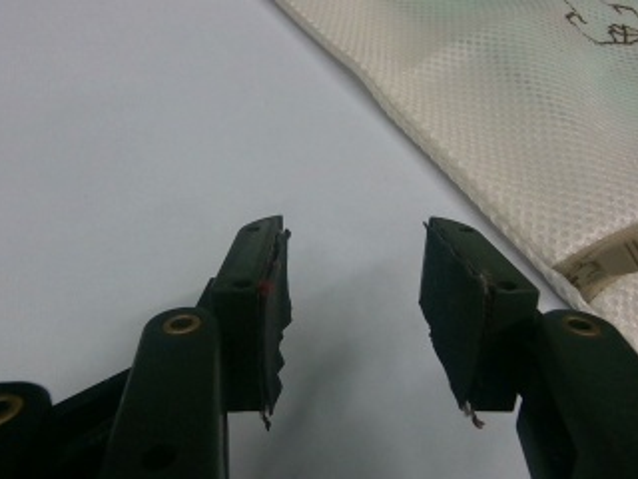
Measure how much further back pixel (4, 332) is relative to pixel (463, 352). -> approximately 1.8 inches
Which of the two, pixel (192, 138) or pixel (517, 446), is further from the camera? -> pixel (192, 138)
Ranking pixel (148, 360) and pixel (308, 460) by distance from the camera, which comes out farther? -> pixel (308, 460)
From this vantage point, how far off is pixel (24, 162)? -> approximately 6.6 inches
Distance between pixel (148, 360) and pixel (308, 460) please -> approximately 2.8 inches
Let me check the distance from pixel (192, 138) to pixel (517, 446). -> approximately 6.3 inches
